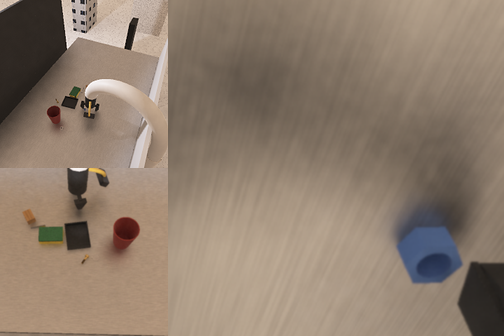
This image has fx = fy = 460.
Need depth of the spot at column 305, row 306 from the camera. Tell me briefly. It's about 12.9 cm away.
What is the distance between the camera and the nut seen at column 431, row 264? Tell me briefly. It's about 12.3 cm away.
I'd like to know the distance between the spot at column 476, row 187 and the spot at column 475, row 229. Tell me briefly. It's about 1.4 cm.
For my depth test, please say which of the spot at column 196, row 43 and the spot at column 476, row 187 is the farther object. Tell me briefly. The spot at column 476, row 187 sits farther back.
